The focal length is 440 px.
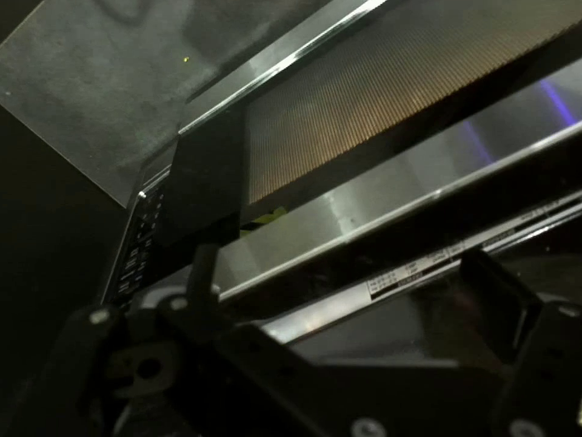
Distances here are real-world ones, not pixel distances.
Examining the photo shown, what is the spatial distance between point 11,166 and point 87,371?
1.470ft

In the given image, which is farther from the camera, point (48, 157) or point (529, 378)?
point (48, 157)

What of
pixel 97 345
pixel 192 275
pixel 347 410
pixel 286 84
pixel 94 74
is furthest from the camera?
pixel 94 74

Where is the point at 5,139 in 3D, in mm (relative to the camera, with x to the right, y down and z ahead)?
(-304, -84, 455)

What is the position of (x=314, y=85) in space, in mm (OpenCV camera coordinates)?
(18, -100, 335)

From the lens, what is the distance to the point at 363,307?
0.825ft

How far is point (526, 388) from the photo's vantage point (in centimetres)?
8.4

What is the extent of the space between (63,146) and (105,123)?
63 mm

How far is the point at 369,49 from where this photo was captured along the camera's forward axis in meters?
0.322

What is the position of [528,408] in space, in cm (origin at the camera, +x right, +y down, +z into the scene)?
(4.0, 3.2, 7.7)

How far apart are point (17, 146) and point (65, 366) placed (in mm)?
467

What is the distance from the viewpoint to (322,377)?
8.3cm

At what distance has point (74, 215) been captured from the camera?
19.29 inches

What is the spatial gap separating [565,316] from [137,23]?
440mm

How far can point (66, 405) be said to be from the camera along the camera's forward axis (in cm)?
7.8

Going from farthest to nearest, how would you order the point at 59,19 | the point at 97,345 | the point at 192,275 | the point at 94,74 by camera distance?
1. the point at 94,74
2. the point at 59,19
3. the point at 192,275
4. the point at 97,345

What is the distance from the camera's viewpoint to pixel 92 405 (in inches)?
3.15

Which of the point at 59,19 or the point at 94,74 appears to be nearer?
the point at 59,19

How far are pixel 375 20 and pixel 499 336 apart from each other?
0.277 metres

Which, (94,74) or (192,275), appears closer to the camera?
(192,275)

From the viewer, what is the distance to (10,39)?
0.429m

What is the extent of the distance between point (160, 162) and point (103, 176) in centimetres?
10.3

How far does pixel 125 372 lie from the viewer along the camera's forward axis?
0.355 ft
